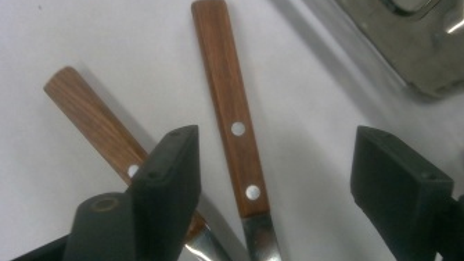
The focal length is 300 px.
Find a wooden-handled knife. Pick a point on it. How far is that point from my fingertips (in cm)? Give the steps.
Where the fingertips would meet: at (272, 144), depth: about 11.2 cm
Wooden-handled knife: at (233, 120), depth: about 12.9 cm
Forward = object depth - fingertip depth = 12.9 - 11.2 = 1.7 cm
Right of the fingertips: about -1.5 cm
Down from the fingertips: about -0.9 cm
Straight-line distance = sqrt(forward^2 + right^2 + down^2) = sqrt(1.7^2 + (-1.5)^2 + (-0.9)^2) = 2.4 cm
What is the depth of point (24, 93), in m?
0.15
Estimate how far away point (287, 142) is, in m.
0.14
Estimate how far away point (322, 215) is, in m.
0.14
